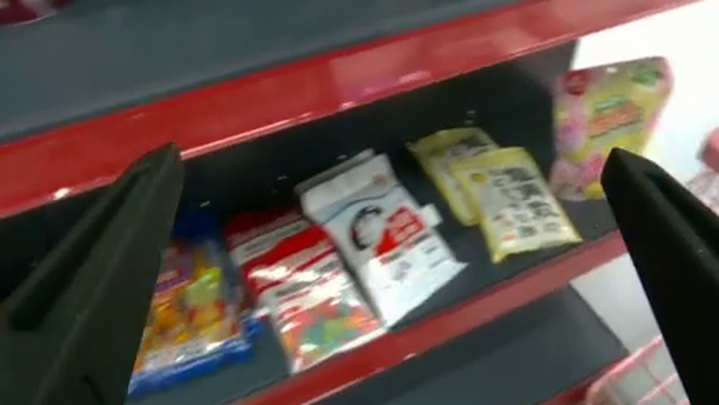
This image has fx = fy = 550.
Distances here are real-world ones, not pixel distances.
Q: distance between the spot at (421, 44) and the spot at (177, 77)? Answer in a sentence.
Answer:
The actual distance between the spot at (421, 44) and the spot at (177, 77) is close to 16.9 cm.
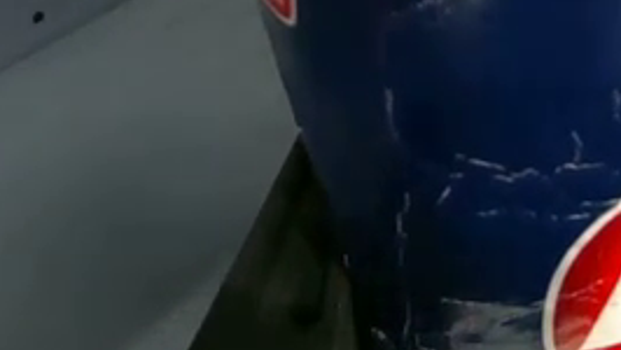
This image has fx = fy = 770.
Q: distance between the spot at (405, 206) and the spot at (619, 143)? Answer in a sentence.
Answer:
The actual distance between the spot at (405, 206) and the spot at (619, 143) is close to 2.0 cm.
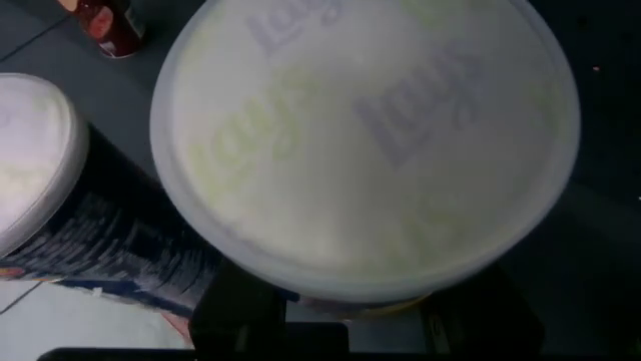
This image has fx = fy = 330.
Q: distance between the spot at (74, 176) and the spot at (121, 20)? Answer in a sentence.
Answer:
The actual distance between the spot at (74, 176) and the spot at (121, 20) is close to 38.2 cm.
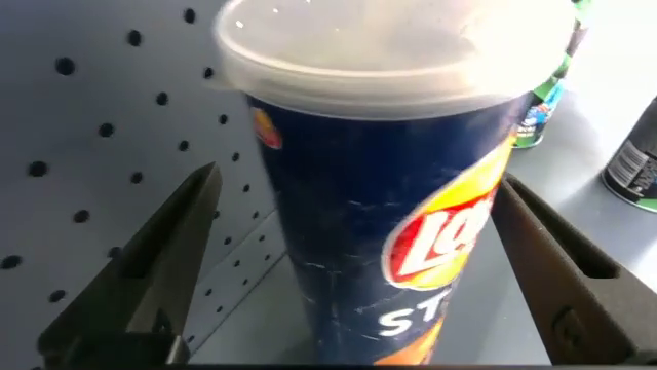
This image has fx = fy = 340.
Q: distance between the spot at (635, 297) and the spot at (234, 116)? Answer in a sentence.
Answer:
The actual distance between the spot at (635, 297) and the spot at (234, 116) is close to 16.6 cm.
